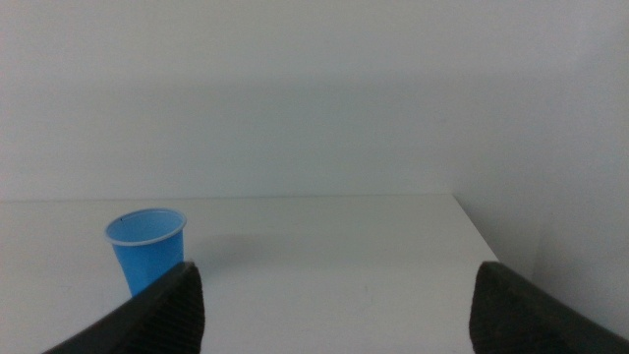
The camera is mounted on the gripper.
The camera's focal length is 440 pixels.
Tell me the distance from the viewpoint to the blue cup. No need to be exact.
39 centimetres
